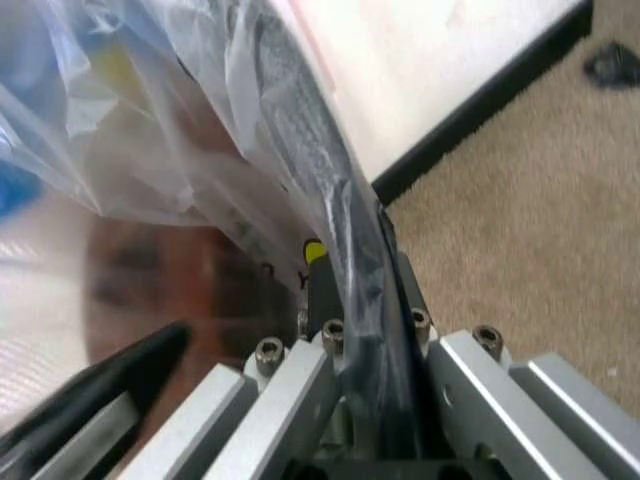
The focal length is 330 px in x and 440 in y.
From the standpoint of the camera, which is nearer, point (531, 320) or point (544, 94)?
point (531, 320)

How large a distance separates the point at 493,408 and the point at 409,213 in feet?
1.52

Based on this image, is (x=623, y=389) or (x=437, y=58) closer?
(x=623, y=389)

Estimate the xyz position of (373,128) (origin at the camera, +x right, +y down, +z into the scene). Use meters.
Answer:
(0.078, -0.120, 0.452)

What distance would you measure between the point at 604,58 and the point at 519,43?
116 millimetres

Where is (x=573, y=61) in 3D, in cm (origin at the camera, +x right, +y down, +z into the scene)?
(36.9, -19.6, 46.2)

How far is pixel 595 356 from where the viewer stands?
33.3cm

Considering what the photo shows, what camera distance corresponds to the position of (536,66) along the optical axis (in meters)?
0.47

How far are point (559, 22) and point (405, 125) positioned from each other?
23.4 cm

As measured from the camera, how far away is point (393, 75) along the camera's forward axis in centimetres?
41.5

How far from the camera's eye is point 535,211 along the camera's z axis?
1.367 feet

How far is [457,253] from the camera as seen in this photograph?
449mm

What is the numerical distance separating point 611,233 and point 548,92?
0.18 metres

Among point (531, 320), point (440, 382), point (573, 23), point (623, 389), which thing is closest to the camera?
point (440, 382)

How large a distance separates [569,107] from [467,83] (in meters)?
0.14

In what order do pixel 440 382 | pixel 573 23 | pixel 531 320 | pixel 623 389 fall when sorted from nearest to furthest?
pixel 440 382 < pixel 623 389 < pixel 531 320 < pixel 573 23

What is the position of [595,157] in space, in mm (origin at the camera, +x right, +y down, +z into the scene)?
(349, -81, 403)

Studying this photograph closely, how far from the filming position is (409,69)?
41.7 centimetres

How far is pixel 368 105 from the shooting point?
429mm

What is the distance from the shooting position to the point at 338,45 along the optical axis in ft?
1.24

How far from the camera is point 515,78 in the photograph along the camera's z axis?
1.541 ft

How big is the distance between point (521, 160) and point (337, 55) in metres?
0.28

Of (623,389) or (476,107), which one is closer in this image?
(623,389)
